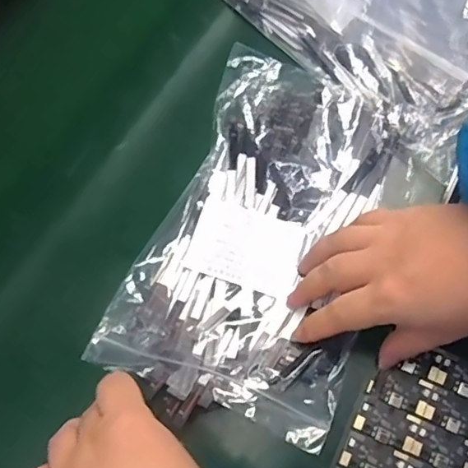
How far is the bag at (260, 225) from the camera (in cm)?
34.1
